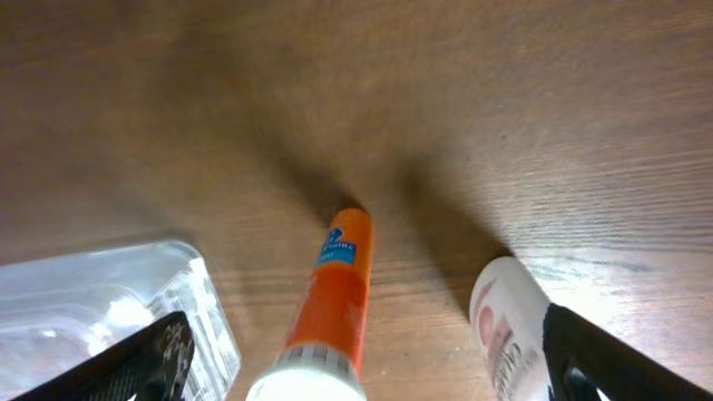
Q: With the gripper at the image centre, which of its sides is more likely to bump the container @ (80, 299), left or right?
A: Left
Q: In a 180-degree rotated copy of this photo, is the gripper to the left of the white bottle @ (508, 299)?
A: No
